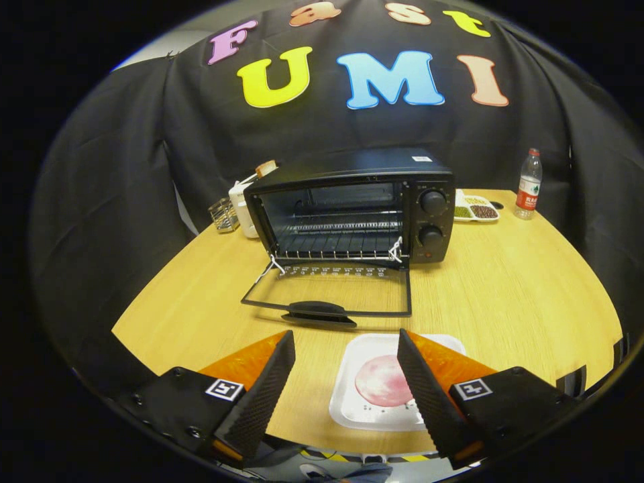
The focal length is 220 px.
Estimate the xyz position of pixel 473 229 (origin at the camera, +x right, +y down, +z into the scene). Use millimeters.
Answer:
(345, -35, 417)

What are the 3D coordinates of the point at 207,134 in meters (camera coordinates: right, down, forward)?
(-0.545, -0.560, 0.796)

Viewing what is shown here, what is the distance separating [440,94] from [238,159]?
853mm

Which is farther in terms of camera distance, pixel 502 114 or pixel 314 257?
pixel 502 114

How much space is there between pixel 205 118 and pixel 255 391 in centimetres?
112.2

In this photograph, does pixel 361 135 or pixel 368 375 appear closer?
pixel 368 375

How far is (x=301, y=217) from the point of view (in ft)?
1.77

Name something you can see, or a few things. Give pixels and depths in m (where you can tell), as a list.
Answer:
- wooden table (520,296): 0.238 m
- water bottle (528,184)
- small glass rack (223,215)
- black cloth wall (117,202)
- bean dish (476,209): 0.472 m
- white tray (352,402): 0.184 m

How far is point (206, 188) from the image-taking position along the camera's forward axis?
37.42 inches

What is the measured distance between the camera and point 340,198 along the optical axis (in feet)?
1.90

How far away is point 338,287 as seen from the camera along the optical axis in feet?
1.21

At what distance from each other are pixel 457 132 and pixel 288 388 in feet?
3.04

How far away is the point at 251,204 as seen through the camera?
14.54 inches

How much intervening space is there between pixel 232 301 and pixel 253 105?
82.7 cm

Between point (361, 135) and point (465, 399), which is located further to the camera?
point (361, 135)

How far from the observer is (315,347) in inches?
10.83

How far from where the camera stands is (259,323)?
334mm

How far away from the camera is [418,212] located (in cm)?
29.8
